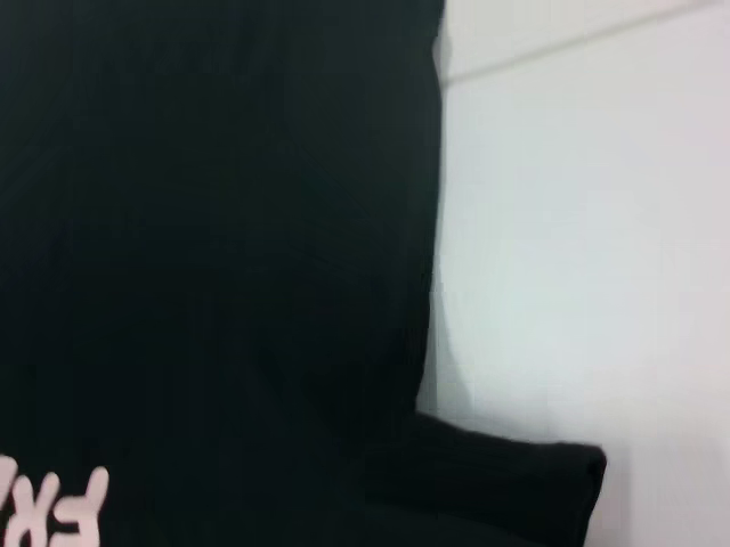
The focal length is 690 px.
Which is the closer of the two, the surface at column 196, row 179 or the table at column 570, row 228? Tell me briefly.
Looks like the table at column 570, row 228.
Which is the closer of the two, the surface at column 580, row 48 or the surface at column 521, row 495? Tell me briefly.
Looks like the surface at column 521, row 495.
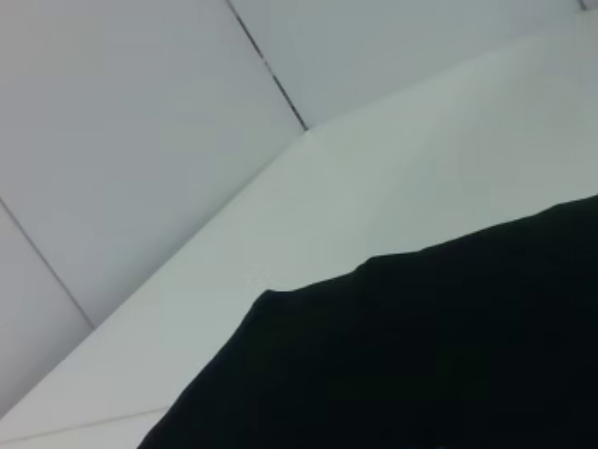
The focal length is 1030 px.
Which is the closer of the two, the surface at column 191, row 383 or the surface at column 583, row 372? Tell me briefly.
Looks like the surface at column 583, row 372.
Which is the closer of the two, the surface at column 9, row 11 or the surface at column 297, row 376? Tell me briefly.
Looks like the surface at column 297, row 376.
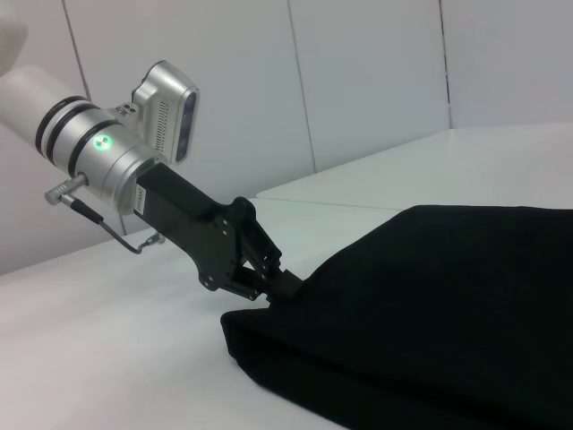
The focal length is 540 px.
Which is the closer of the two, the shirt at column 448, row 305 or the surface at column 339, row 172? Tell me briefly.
Looks like the shirt at column 448, row 305.
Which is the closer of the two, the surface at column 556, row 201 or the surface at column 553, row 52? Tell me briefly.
Looks like the surface at column 556, row 201.
